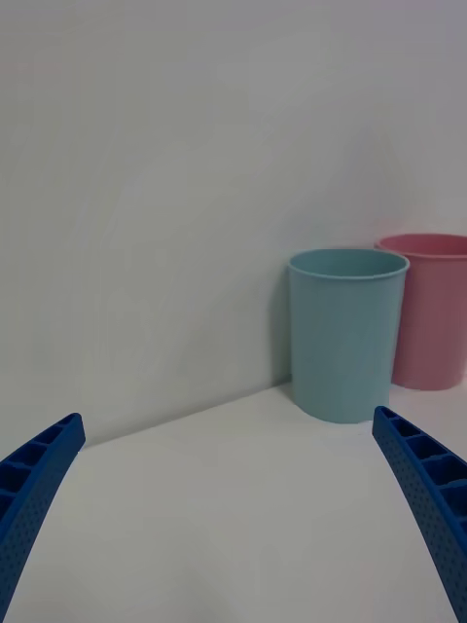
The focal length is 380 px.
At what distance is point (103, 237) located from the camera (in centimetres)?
46.5

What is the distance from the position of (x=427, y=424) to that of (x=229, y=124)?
0.493m

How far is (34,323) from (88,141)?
0.223m

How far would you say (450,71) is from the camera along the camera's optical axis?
0.599 m

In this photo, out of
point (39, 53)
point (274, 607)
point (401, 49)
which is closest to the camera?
point (274, 607)

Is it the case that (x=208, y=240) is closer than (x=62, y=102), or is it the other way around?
(x=62, y=102)

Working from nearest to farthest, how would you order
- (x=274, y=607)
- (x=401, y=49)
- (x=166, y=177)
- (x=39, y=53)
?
(x=274, y=607) → (x=39, y=53) → (x=166, y=177) → (x=401, y=49)

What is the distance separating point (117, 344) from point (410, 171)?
1.761ft

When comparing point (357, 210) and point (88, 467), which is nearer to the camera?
point (88, 467)

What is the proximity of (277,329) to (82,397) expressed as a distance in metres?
0.306

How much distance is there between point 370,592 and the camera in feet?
1.093

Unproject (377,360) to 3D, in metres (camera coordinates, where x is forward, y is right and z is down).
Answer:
(0.517, 0.198, 0.064)

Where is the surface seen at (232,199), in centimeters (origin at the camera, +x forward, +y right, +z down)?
(51.9, 0.0, -15.5)

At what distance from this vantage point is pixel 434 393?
0.611 meters

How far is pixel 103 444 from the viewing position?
0.551 metres

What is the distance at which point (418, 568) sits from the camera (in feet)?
1.148

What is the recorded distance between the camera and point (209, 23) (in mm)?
446

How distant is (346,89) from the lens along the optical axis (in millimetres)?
540

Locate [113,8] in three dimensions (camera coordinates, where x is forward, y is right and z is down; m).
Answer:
(0.402, -0.126, -0.324)

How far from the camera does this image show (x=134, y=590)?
354 mm

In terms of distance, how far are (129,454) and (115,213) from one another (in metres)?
0.324

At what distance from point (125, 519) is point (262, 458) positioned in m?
0.182

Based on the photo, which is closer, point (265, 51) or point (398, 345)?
point (265, 51)
